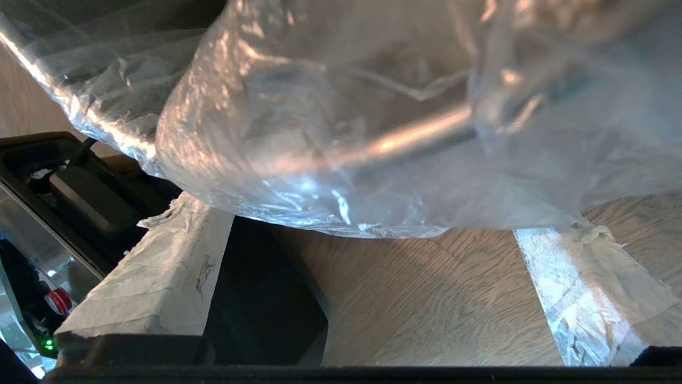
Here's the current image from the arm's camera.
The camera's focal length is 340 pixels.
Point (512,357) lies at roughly 408 mm from the camera.
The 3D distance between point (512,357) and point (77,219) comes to 488 mm.
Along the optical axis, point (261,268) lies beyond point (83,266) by 141 mm.
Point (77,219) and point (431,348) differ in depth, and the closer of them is point (77,219).
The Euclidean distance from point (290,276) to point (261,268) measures 59 mm.
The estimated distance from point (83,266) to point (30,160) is 158 mm.
